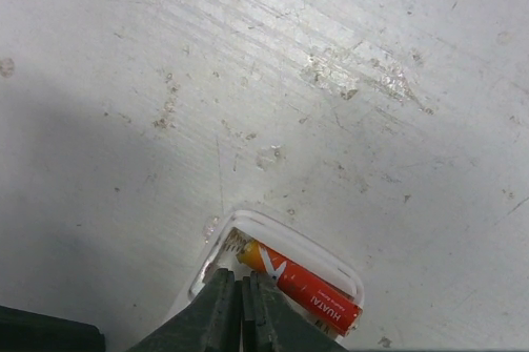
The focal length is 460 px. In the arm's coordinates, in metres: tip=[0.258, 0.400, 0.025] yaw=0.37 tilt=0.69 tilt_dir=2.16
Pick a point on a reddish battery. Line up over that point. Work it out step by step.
Reddish battery: pixel (310, 291)
Going straight down, the gripper lands at: (240, 277)
Gap right in the image ≈ 0.023 m
Gap up in the image ≈ -0.002 m
Image right, in the arm's axes = (cos(yaw), sin(yaw)) = (cos(0.37), sin(0.37)) = (0.932, 0.362)
Image up, in the arm's axes = (-sin(yaw), cos(yaw)) = (-0.362, 0.932)
Move = gap right · image right + gap up · image up = 0.023 · (0.932, 0.362) + (-0.002) · (-0.362, 0.932) = (0.022, 0.006) m
Goal = tip + move = (0.258, 0.400) + (0.022, 0.006) = (0.280, 0.406) m
Distance to move = √(0.022² + 0.006²) = 0.023 m
Lined up before the move (within 0.02 m)? 0.023 ≥ 0.02, so no
